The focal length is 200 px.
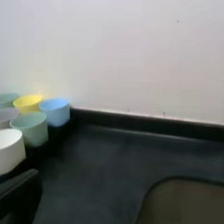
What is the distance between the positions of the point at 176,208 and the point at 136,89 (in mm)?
295

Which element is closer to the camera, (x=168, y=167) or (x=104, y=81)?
(x=168, y=167)

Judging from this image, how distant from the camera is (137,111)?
55.1cm

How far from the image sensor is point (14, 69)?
646 mm

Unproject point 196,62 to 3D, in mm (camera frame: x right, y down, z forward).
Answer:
(194, -113, 443)

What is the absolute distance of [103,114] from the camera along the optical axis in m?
0.573

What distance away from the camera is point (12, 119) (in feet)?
1.632

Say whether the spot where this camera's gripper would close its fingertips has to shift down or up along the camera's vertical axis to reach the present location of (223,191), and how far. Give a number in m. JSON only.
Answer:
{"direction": "down", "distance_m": 0.121}

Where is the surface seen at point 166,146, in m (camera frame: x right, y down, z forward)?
(0.133, 0.083, 0.482)

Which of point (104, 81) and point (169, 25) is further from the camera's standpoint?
point (104, 81)

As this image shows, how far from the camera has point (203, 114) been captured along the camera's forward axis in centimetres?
48.7

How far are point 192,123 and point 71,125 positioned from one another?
1.063 feet

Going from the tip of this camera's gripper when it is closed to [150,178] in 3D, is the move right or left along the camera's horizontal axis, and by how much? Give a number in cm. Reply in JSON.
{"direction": "right", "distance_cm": 6.3}

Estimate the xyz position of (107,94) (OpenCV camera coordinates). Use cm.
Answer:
(-0.9, -4.8, 56.3)

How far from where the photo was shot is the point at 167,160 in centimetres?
43.8

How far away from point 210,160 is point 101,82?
1.094 feet

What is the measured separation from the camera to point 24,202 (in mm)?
88

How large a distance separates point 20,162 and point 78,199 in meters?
0.145

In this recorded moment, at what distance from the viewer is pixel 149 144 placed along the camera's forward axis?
19.58 inches

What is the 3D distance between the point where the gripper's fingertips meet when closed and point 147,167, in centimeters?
34.7

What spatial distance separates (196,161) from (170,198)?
0.106 m

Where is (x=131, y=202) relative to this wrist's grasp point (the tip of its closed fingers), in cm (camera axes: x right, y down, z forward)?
(2.1, 12.8, 25.6)

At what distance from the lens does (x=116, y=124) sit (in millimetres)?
570

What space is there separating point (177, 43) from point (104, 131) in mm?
294

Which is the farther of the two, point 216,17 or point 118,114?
point 118,114
